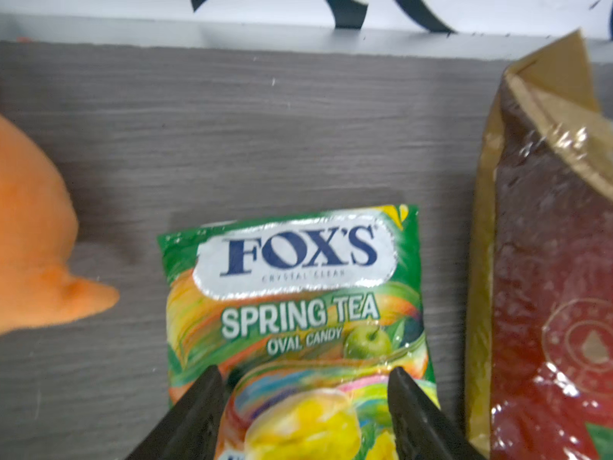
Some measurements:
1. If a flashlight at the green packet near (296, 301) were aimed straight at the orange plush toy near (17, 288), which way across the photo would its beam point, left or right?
left
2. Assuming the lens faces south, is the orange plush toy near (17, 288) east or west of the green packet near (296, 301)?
east
